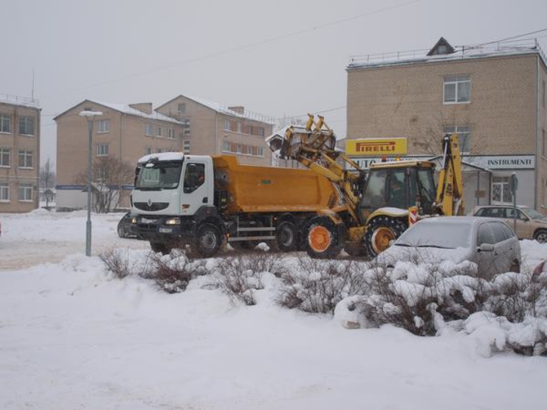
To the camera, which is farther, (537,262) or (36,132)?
(36,132)

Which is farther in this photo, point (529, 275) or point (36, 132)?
point (36, 132)

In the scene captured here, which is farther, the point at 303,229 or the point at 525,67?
the point at 525,67

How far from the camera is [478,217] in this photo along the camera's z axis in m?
11.8

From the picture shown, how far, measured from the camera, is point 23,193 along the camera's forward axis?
2367 inches

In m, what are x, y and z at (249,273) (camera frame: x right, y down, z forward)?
(-0.36, 1.04, 9.48)

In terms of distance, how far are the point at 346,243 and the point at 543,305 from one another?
9.70 m

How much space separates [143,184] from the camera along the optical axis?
18.6m

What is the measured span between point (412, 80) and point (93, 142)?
40.3m

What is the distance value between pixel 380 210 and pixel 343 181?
275 centimetres

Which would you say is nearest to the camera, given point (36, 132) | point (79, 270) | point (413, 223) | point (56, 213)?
point (79, 270)

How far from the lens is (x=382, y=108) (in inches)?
1610

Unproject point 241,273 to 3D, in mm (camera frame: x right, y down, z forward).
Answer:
(-491, 1051, 9555)

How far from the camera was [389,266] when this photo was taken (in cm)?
885

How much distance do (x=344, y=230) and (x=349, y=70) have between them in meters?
27.5

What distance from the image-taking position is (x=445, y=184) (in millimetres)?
15758

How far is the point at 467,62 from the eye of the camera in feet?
126

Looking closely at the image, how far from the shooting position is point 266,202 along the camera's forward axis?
20.1m

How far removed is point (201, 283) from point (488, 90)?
32.4 m

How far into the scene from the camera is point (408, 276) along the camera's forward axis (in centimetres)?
764

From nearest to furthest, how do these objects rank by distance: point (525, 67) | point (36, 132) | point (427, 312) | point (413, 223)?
point (427, 312) < point (413, 223) < point (525, 67) < point (36, 132)

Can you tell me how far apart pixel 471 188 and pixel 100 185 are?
102 ft

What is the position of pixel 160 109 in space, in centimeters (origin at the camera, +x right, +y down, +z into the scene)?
(-1403, -1191, 7688)
